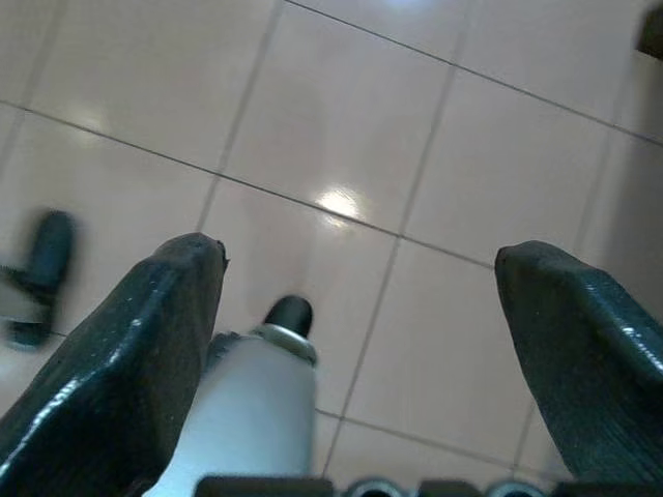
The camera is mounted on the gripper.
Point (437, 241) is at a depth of 69cm.
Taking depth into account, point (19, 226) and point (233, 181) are 31cm apart.
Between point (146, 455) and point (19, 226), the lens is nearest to point (146, 455).
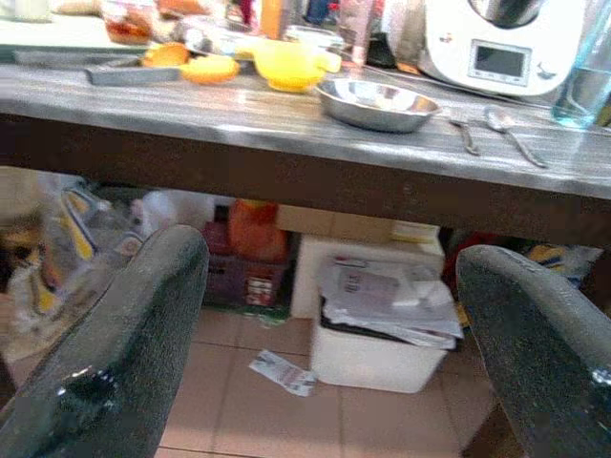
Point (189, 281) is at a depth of 9cm.
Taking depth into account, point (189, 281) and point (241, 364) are 100cm apart.
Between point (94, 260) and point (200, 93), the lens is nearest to point (200, 93).
